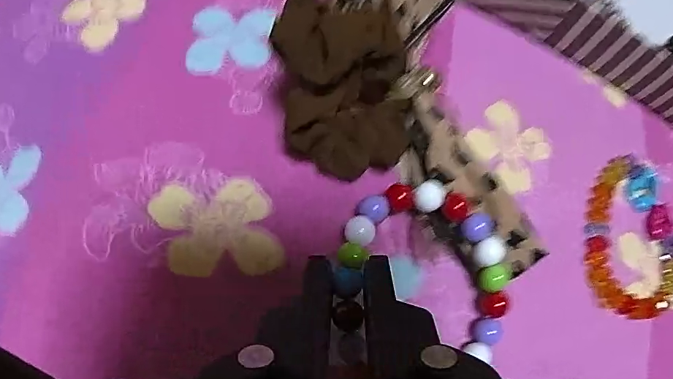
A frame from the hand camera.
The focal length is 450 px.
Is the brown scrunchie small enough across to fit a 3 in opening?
yep
